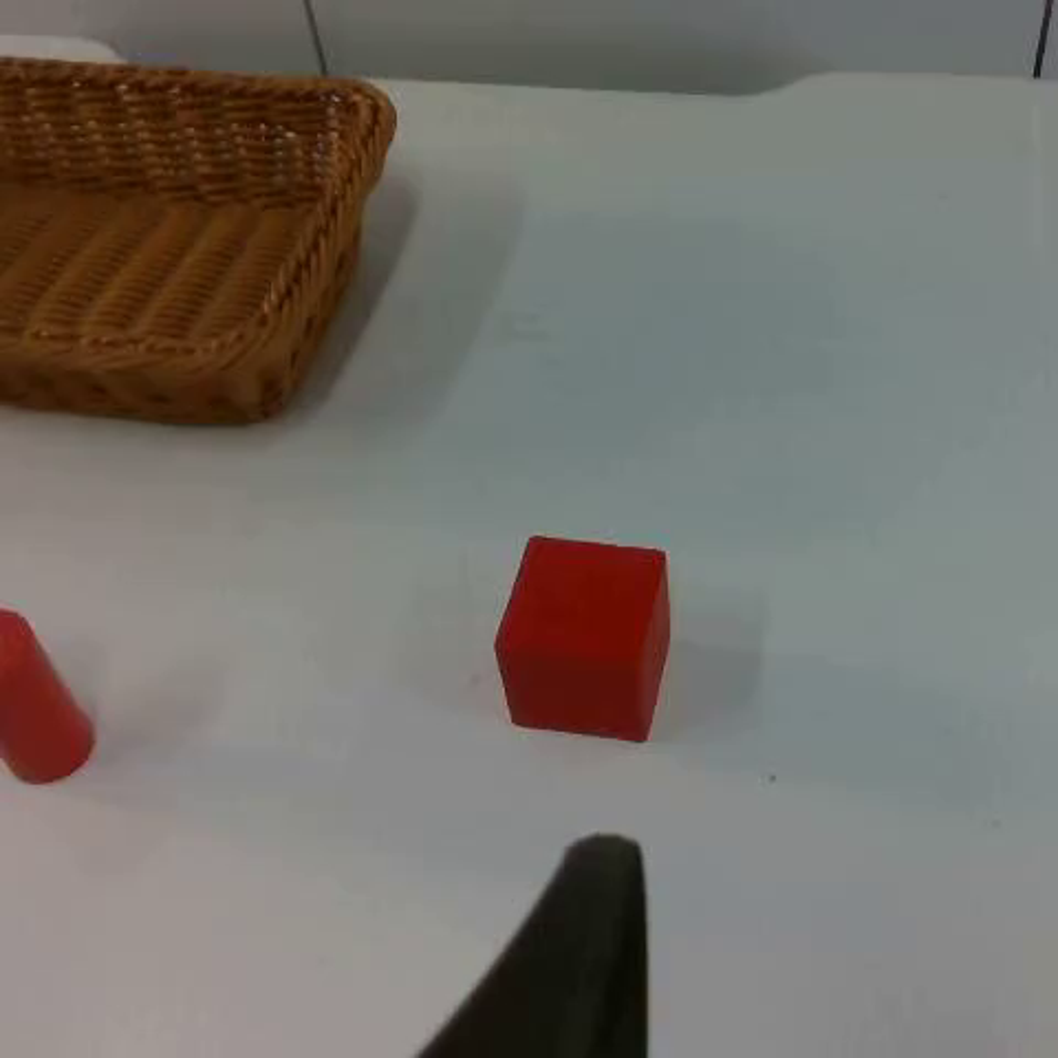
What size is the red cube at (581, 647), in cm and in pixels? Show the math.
Real span ≈ 6.5 cm
Opposite edges: (571, 730), (595, 542)
Apparent span = √((595 − 571)² + (730 − 542)²) = 190 px
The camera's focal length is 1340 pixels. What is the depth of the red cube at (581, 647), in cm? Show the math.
Distance = focal length × real span / apparent span = 1340 × 6.5 / 190 = 45.8 cm
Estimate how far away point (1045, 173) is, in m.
0.68
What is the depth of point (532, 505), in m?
0.53
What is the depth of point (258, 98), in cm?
63.6
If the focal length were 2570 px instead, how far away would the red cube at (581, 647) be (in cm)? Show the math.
Distance = focal length × real span / apparent span = 2570 × 6.5 / 190 = 87.9 cm
